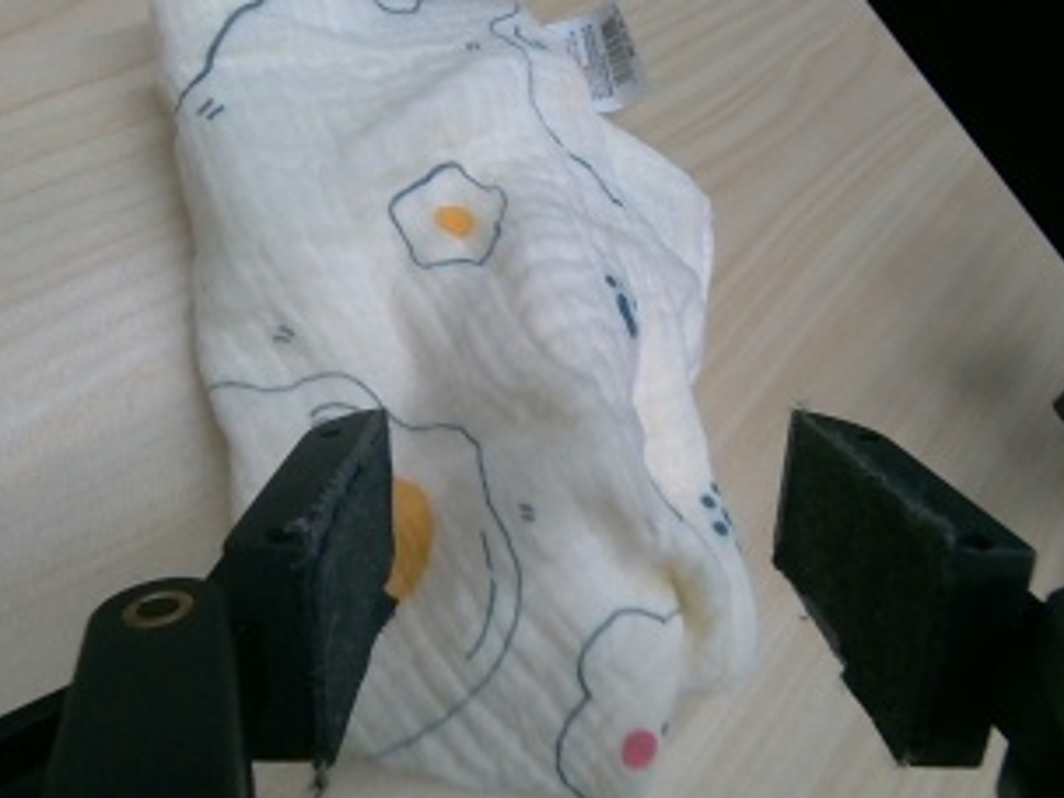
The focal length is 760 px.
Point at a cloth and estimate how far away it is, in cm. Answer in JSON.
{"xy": [453, 271], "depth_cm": 16.4}
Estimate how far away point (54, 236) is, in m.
0.159
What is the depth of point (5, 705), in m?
0.131
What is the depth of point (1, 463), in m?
0.142
